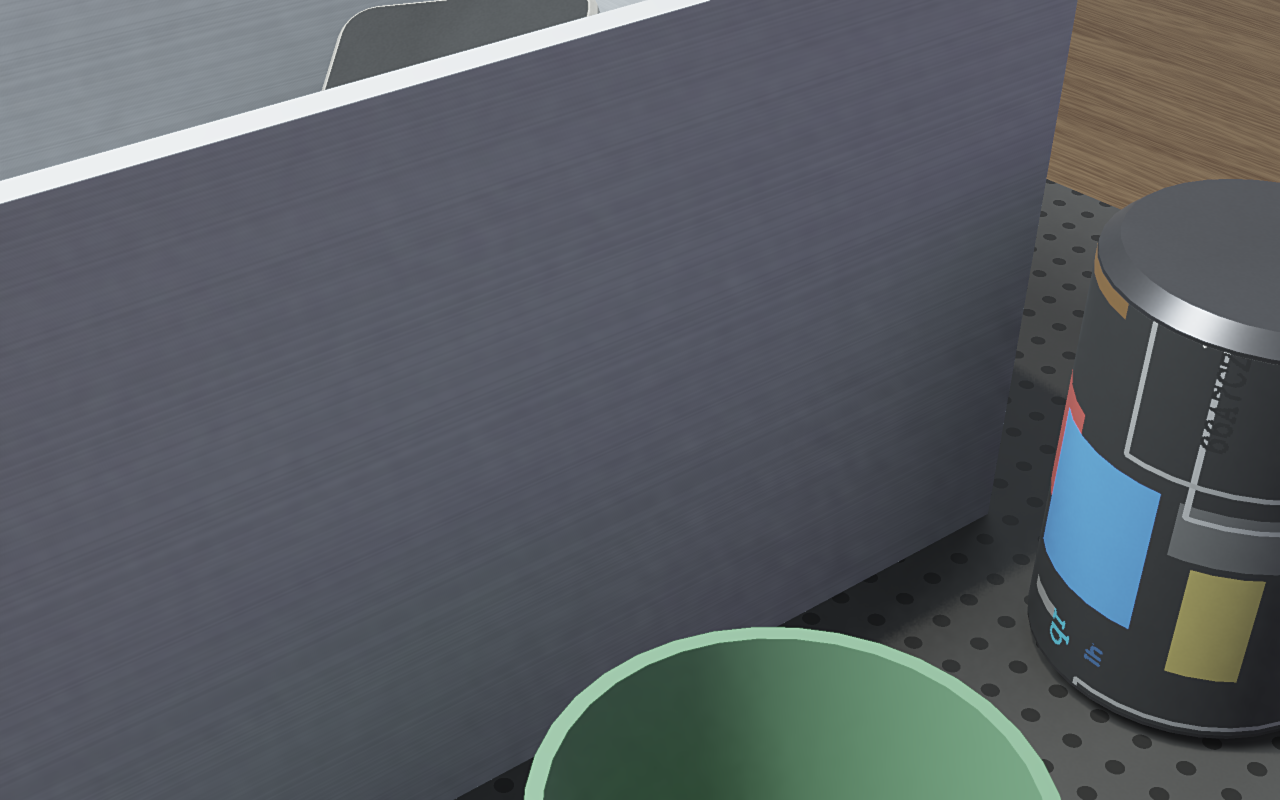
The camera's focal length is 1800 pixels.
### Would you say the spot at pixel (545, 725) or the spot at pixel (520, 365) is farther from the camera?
the spot at pixel (545, 725)

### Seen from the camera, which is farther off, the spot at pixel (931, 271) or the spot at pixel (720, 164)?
the spot at pixel (931, 271)

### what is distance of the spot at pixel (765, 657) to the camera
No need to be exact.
32 centimetres

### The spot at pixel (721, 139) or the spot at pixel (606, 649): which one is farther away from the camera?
the spot at pixel (606, 649)

